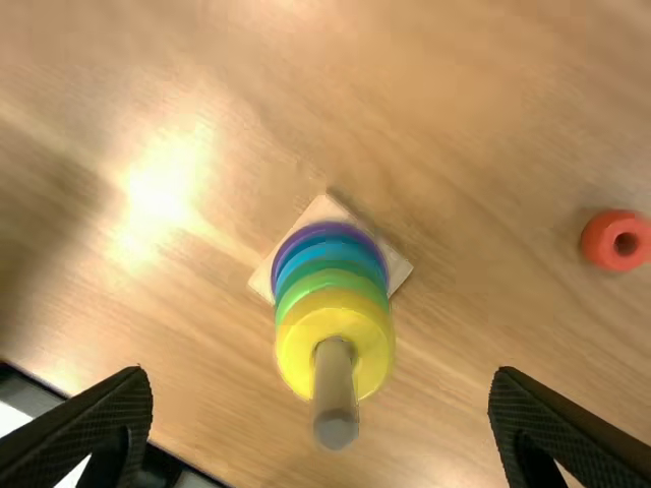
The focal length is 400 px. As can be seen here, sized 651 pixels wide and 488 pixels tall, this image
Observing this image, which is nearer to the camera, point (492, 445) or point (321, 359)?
point (321, 359)

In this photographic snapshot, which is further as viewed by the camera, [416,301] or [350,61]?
[416,301]

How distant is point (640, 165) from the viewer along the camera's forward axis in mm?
272

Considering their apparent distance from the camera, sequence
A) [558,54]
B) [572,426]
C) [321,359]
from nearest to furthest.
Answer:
[572,426], [321,359], [558,54]

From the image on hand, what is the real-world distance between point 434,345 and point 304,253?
15.1 cm

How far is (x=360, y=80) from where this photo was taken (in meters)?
0.265

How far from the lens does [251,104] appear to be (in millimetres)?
270

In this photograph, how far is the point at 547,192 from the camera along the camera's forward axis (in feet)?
0.911

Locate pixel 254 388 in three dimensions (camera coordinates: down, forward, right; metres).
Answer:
(0.114, 0.314, -0.051)

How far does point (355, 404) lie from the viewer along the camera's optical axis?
0.397 ft

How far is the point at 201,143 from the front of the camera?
0.276m

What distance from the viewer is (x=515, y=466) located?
82 millimetres

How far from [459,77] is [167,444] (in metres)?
0.361

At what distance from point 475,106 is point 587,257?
0.139 m

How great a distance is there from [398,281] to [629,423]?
0.231 m

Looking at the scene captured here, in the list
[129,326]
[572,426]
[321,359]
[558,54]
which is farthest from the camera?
[129,326]

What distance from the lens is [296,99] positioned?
26.9cm

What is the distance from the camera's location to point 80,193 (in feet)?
0.935

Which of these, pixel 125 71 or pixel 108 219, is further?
pixel 108 219

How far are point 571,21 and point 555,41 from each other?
0.047ft

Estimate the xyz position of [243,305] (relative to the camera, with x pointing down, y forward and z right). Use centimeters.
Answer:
(4.5, 29.9, -5.7)

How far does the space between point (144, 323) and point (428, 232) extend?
0.741 ft

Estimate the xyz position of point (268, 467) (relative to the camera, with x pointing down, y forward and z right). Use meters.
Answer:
(0.186, 0.328, -0.043)
